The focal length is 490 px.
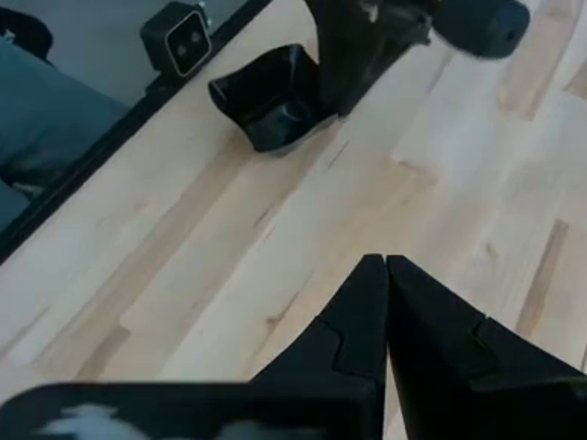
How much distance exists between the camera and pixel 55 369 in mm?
314

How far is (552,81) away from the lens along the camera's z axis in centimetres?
40.5

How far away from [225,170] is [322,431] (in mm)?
352

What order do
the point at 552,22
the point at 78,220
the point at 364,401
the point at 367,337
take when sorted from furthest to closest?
the point at 552,22 > the point at 78,220 > the point at 367,337 > the point at 364,401

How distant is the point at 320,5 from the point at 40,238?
0.249m

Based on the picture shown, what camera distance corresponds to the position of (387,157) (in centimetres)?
37.7

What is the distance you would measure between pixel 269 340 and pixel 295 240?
7.1cm

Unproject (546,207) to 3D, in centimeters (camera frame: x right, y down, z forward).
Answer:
(18.5, -0.9, 34.3)

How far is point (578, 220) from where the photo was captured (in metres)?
0.335

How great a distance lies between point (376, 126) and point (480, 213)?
0.356 feet

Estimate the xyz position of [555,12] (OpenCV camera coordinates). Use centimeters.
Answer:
(25.8, -20.4, 45.2)

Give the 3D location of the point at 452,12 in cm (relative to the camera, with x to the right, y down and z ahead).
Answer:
(8.5, -11.1, 25.3)

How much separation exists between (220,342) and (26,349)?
0.388ft

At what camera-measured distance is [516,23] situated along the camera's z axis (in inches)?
10.17

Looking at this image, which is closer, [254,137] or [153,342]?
[153,342]

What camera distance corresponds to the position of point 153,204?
0.370 metres

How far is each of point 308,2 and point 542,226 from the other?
22.2cm

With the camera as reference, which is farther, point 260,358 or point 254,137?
point 254,137

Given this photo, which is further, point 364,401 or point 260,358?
point 260,358

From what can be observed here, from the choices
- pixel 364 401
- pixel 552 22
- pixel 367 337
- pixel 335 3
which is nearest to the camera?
pixel 364 401

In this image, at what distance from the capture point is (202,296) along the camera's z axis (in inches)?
13.01

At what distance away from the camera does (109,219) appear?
0.367 meters

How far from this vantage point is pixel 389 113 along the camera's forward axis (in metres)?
0.400
